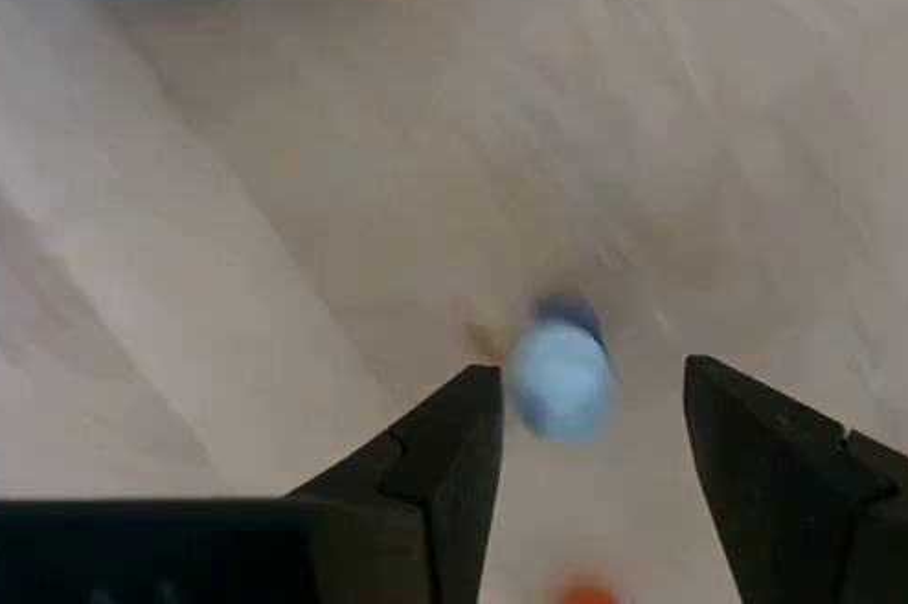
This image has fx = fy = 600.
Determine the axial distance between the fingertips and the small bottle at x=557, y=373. About 7 mm
